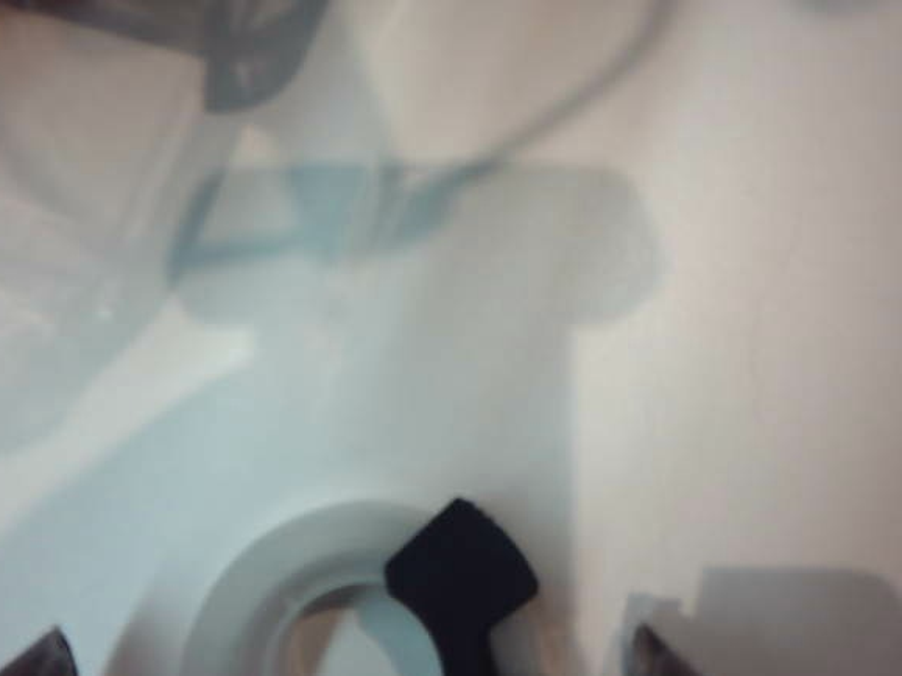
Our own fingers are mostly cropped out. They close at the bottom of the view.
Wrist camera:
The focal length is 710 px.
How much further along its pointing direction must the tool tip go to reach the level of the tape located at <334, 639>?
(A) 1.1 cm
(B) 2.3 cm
(A)
